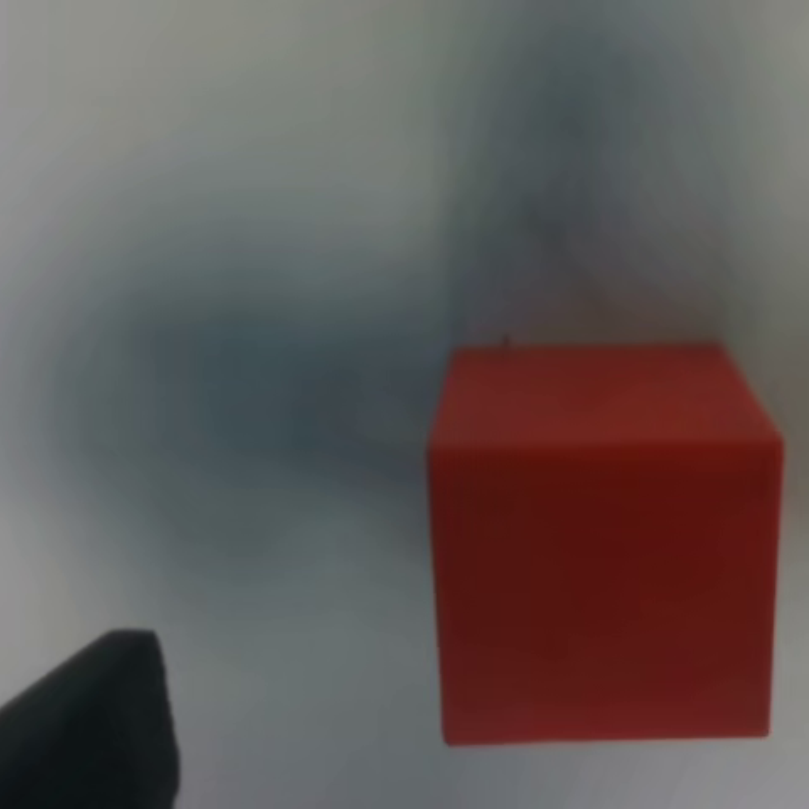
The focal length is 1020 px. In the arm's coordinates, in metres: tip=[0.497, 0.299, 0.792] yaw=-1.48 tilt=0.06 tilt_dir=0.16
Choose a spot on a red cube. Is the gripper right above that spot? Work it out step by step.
Red cube: at (600, 540)
Where the gripper would land: (564, 590)
Error right in the picture ≈ 0.005 m
Error up in the picture ≈ 0.008 m
Picture right, in the arm's axes = (cos(yaw), sin(yaw)) = (cos(-1.48), sin(-1.48)) = (0.091, -0.996)
Picture up, in the arm's axes = (-sin(yaw), cos(yaw)) = (0.996, 0.091)
Move = error right × picture right + error up × picture up = 0.005 × (0.091, -0.996) + 0.008 × (0.996, 0.091) = (0.008, -0.004) m
Goal = tip + move = (0.497, 0.299) + (0.008, -0.004) = (0.505, 0.295) m
Distance to move = √(0.008² + (-0.004)²) = 0.009 m
Lined up (within 0.02 m)? 0.009 < 0.02, so yes
